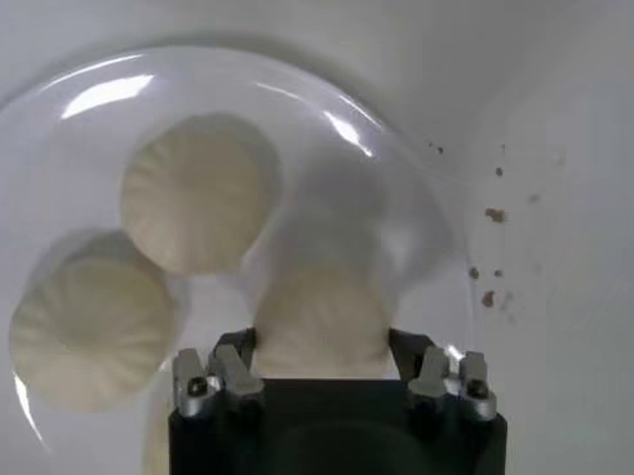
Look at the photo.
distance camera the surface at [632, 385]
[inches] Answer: About 12.0 inches
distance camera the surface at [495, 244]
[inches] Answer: About 11.3 inches
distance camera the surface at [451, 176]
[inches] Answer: About 11.1 inches
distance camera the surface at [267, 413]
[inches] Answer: About 5.7 inches
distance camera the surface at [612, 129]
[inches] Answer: About 12.0 inches
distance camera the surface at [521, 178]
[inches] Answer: About 11.5 inches
